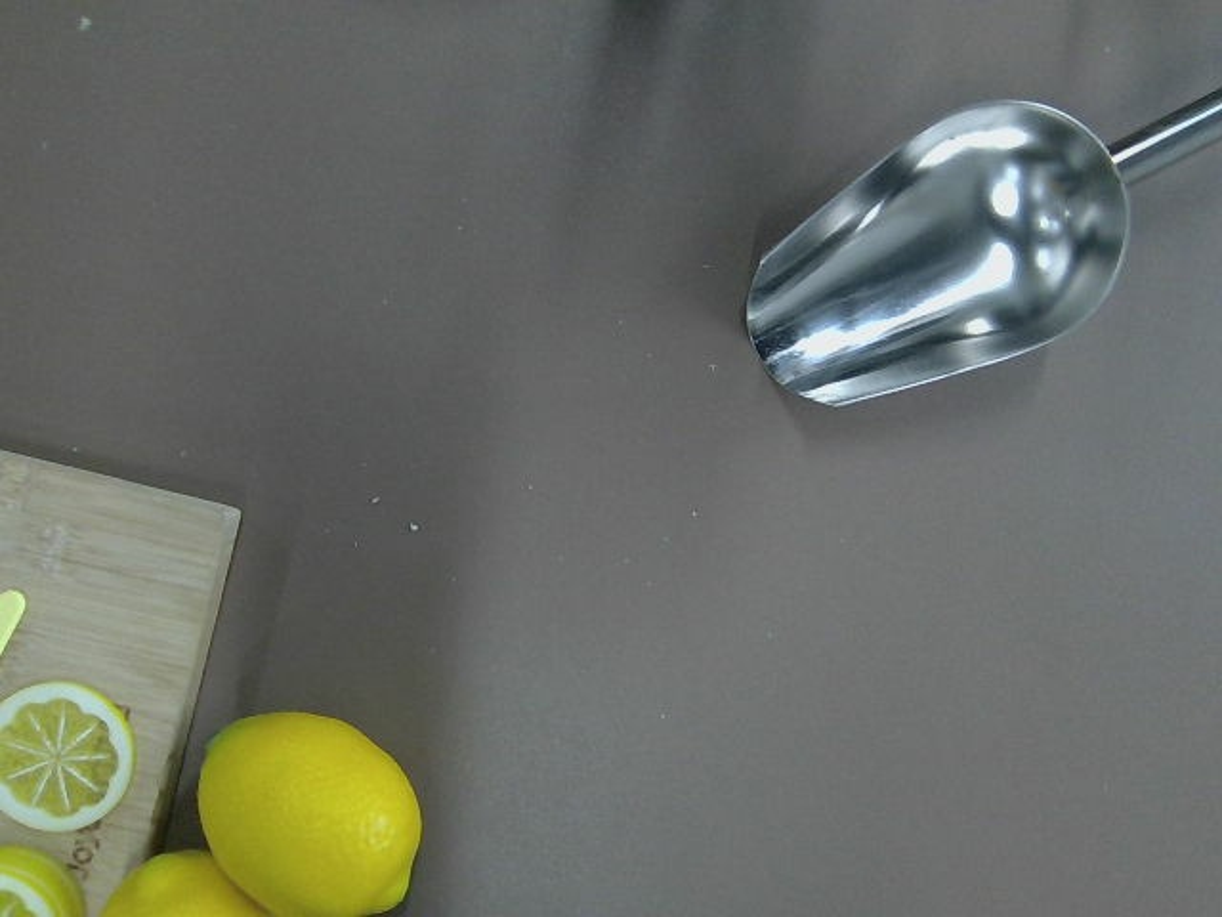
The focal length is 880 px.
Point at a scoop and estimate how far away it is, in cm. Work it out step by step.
Location: (936, 251)
Endpoints: (938, 121), (1049, 343)
Size in the image = sqrt((1049 - 938)**2 + (343 - 121)**2) = 248 px
Real size ~ 9.9 cm
Distance from the camera = focal length * real size / size in the image = 880 * 9.9 / 248 = 35.1 cm
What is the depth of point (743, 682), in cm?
37.9
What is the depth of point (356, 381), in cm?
37.1
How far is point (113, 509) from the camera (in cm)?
35.0
